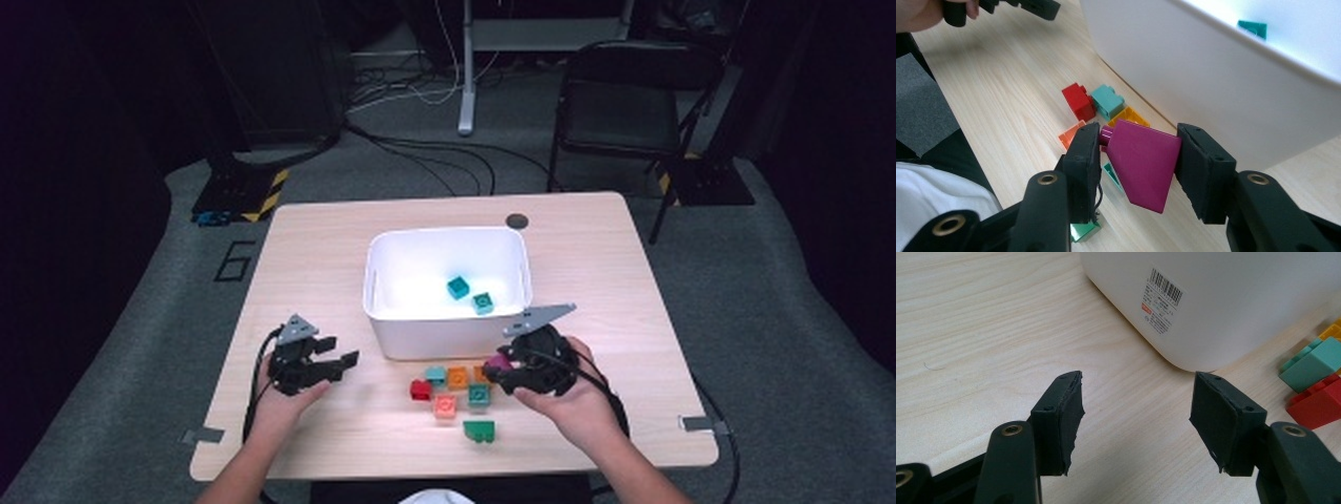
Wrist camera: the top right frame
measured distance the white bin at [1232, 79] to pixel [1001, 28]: 349 mm
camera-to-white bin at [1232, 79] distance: 126 mm
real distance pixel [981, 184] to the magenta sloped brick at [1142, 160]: 283 mm
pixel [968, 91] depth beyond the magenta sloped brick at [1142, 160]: 204 mm
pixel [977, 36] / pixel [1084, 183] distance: 373 mm
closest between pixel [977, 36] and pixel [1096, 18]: Pixel [1096, 18]
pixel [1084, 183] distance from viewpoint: 72 mm
